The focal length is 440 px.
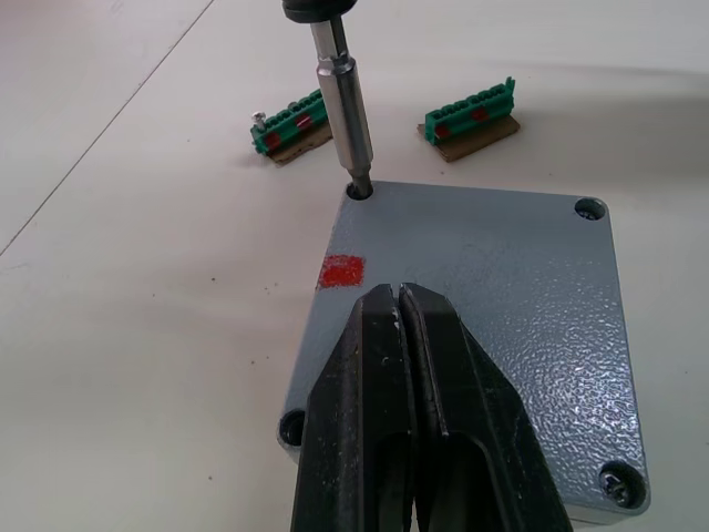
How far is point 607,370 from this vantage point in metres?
0.090

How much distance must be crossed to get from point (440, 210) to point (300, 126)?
12.7 cm

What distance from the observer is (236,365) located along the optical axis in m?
0.161

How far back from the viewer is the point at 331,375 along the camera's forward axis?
0.233 ft

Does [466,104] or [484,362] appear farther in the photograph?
[466,104]

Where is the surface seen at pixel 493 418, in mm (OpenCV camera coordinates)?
(20, 22, 62)

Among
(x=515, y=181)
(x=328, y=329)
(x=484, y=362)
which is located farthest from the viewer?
(x=515, y=181)

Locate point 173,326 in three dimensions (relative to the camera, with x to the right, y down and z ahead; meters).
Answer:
(-0.072, 0.025, 0.173)

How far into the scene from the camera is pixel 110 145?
24.2 cm

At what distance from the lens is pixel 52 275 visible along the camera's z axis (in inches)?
7.65

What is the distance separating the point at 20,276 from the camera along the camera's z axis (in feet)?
0.643

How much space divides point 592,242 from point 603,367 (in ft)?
0.115

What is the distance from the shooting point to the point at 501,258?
108 millimetres

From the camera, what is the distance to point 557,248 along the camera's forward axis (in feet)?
0.360

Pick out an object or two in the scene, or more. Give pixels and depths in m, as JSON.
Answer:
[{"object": "lid", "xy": [499, 288], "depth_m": 0.104}, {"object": "screw", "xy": [619, 483], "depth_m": 0.082}]

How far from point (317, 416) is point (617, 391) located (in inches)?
2.54

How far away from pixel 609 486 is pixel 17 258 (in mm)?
242

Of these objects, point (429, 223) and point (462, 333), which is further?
point (429, 223)
